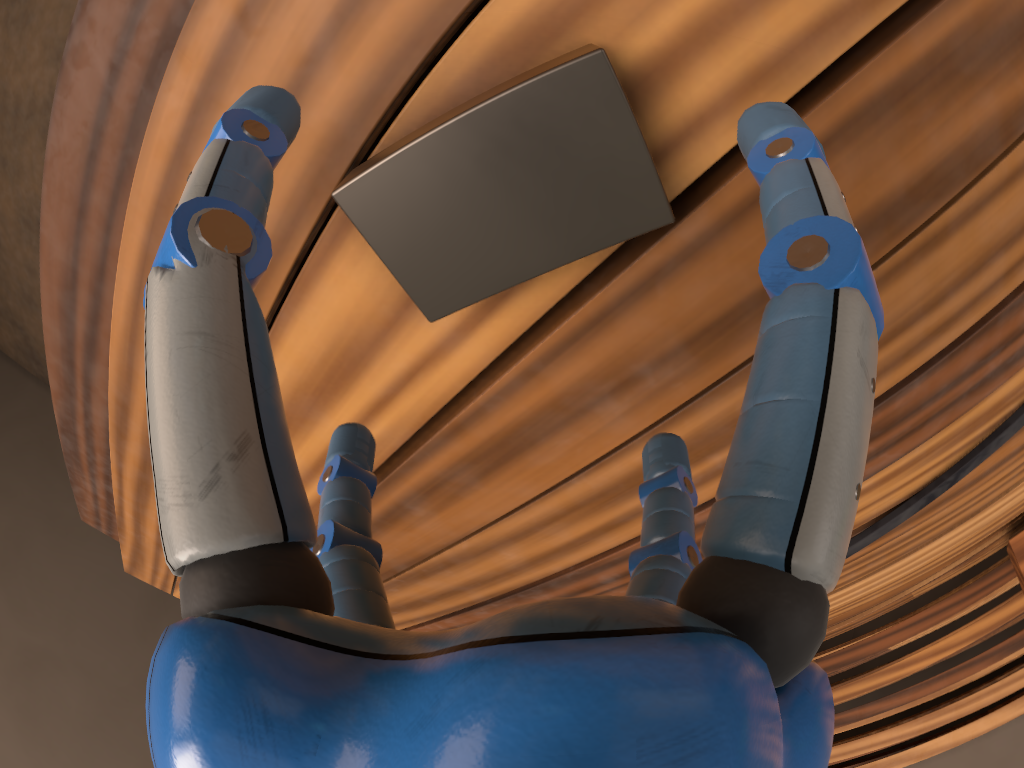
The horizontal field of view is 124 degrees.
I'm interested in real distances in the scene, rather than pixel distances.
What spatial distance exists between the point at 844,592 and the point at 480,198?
962mm

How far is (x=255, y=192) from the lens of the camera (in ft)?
0.225

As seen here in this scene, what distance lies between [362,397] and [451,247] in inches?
6.72

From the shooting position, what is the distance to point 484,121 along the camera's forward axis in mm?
179

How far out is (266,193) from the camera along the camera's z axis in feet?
0.240

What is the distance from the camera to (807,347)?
5.1 centimetres

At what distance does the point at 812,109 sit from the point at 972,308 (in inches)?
9.99

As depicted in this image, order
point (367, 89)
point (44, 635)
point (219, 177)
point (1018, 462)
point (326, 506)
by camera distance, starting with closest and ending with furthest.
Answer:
point (219, 177), point (326, 506), point (367, 89), point (1018, 462), point (44, 635)

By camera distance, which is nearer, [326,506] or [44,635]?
[326,506]

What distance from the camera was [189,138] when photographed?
0.653ft

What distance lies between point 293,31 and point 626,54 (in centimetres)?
16.0

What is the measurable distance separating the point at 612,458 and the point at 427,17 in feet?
1.133

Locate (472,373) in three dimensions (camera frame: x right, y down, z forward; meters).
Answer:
(-0.027, -0.007, 0.329)

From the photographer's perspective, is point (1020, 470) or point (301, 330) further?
point (1020, 470)

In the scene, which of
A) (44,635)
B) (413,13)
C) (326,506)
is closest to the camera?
(326,506)

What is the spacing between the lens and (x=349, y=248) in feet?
0.855

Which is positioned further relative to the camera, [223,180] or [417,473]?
[417,473]

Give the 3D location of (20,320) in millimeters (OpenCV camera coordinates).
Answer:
(-2123, -274, 1243)

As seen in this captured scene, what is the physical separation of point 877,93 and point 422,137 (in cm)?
24.2

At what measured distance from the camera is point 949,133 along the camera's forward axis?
170 millimetres

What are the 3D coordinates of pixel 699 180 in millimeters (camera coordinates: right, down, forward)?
(108, -117, 241)

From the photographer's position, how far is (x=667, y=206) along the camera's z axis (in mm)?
203

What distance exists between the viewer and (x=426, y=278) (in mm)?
235
